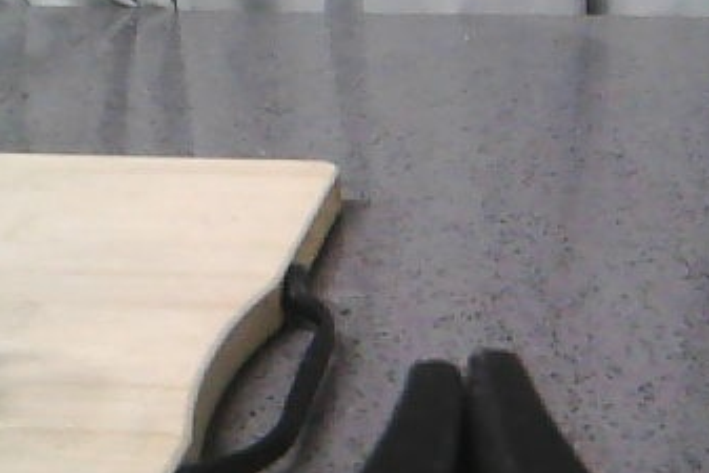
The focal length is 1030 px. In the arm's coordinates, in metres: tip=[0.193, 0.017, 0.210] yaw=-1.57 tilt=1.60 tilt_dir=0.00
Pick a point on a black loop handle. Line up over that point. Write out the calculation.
Black loop handle: pixel (268, 406)
Going straight down, the gripper lands: below the image
Error right in the image ≈ -0.062 m
Error up in the image ≈ 0.150 m
Image right, in the arm's axes = (cos(yaw), sin(yaw)) = (cos(-1.57), sin(-1.57)) = (0.001, -1.000)
Image up, in the arm's axes = (-sin(yaw), cos(yaw)) = (1.000, 0.001)
Move = error right · image right + error up · image up = -0.062 · (0.001, -1.000) + 0.150 · (1.000, 0.001) = (0.150, 0.062) m
New position = tip + move = (0.193, 0.017) + (0.150, 0.062) = (0.343, 0.079) m
Distance to move = √(0.150² + 0.062²) = 0.162 m
Lined up to begin with (within 0.02 m)? 0.162 ≥ 0.02, so no
